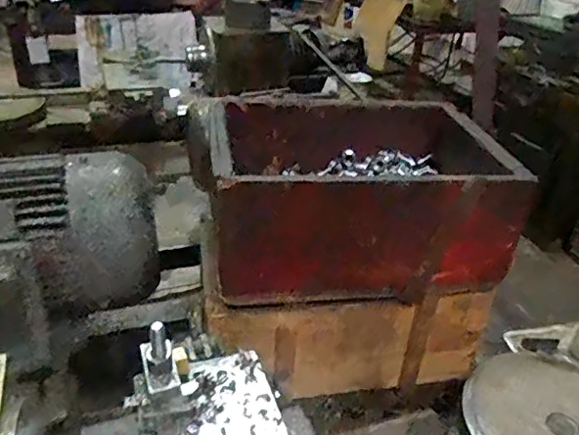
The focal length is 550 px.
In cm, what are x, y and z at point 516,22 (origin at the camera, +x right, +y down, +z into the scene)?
(104.8, -89.9, 251.5)

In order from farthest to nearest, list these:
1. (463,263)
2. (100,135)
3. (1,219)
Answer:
(100,135) > (463,263) > (1,219)

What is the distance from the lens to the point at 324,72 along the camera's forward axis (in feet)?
4.107

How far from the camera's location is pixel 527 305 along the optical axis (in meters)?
2.462

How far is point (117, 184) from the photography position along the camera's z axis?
613mm

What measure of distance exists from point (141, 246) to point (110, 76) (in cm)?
73.3

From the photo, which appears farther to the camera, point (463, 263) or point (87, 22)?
point (87, 22)

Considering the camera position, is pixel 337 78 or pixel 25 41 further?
pixel 25 41

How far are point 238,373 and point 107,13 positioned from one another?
256.2 centimetres

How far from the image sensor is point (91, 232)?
0.596m

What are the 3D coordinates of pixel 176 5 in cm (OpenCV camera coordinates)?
(-54.5, -102.1, 263.0)

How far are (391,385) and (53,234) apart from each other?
1.470 feet

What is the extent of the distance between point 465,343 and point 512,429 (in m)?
0.193

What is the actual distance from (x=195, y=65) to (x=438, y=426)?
3.258 feet

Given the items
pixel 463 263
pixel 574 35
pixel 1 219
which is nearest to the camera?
pixel 1 219

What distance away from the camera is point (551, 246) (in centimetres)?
244.4

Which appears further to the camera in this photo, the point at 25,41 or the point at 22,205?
the point at 25,41

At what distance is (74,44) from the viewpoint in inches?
103.68

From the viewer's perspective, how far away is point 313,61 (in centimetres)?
124.6

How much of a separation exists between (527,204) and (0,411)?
0.540 metres

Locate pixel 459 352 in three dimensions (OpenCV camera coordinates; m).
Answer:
(0.224, 0.178, 0.720)

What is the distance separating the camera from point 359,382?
27.48 inches

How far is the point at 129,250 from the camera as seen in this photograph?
0.619 metres
